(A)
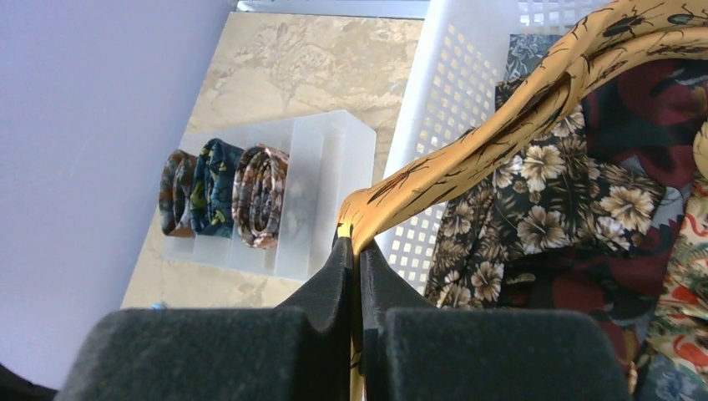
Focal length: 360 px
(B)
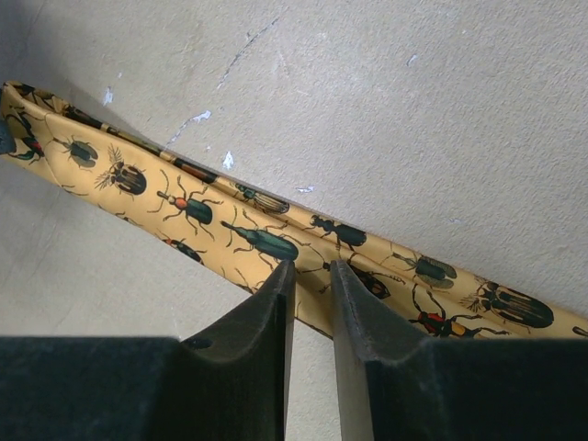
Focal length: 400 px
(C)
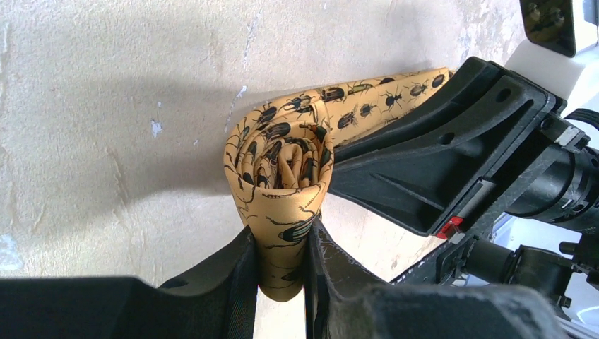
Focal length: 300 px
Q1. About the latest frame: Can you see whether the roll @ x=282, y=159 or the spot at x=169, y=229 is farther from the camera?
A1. The spot at x=169, y=229, I'd say.

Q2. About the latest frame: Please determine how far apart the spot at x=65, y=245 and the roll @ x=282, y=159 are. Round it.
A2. Roughly 11 centimeters in a straight line.

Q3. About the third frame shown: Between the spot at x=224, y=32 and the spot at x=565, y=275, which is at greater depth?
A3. The spot at x=565, y=275 is further.

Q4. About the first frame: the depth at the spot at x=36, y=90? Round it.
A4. The spot at x=36, y=90 sits about 48 centimeters away.

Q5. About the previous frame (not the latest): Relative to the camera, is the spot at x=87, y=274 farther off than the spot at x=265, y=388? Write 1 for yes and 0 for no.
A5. 1

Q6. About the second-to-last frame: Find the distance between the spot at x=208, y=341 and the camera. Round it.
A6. About 8 centimeters from the camera.

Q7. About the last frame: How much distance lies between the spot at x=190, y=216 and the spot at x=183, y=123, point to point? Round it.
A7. 6 centimeters or so.

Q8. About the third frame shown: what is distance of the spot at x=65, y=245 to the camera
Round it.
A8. About 14 centimeters from the camera.

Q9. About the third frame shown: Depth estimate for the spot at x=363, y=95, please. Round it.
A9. It's roughly 24 centimeters from the lens.

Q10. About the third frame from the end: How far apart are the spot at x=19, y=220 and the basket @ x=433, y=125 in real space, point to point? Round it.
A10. The distance is about 60 centimeters.

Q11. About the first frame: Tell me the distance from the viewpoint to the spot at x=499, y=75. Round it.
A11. It's roughly 30 centimeters from the lens.

